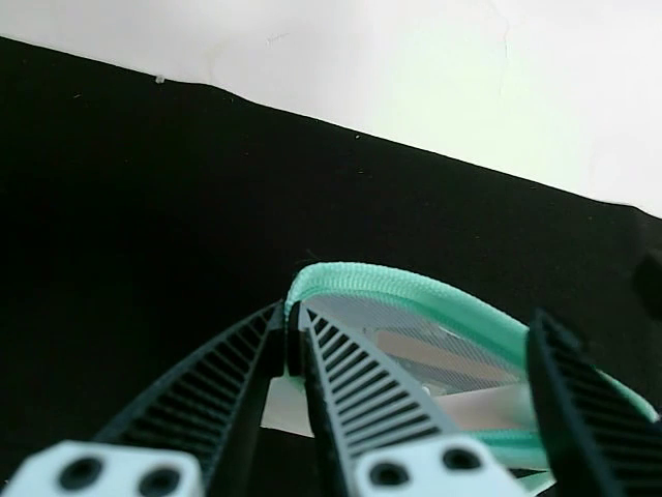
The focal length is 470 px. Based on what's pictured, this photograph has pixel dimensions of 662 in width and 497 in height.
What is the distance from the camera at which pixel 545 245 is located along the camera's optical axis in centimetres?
28.4

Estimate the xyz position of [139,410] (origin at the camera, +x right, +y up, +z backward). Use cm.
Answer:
(-3.6, -3.1, -8.9)

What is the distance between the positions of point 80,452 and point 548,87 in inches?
12.99

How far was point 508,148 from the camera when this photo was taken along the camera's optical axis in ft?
0.976

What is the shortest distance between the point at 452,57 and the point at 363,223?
130 millimetres

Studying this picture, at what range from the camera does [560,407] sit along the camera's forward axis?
98mm

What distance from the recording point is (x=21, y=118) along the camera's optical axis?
0.873ft

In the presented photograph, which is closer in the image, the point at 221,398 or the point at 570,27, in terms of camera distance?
the point at 221,398

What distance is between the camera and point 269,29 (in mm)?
297

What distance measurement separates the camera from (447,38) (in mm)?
310

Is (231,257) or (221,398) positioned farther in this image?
(231,257)

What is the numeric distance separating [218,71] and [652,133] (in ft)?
0.938

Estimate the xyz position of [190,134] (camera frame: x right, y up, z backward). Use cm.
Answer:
(-8.2, 6.6, -27.3)

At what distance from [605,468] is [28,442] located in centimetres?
24.9

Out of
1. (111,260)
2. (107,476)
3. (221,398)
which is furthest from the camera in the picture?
(111,260)

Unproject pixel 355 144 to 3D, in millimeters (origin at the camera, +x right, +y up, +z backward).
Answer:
(15, 62, -284)

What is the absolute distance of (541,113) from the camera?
1.003ft

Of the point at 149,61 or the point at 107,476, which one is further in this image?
the point at 149,61

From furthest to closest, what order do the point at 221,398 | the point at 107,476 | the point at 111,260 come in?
1. the point at 111,260
2. the point at 221,398
3. the point at 107,476

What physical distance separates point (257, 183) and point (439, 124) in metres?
0.121

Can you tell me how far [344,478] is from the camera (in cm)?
7.5

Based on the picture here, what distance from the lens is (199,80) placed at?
11.17 inches

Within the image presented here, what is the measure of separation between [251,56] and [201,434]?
257mm
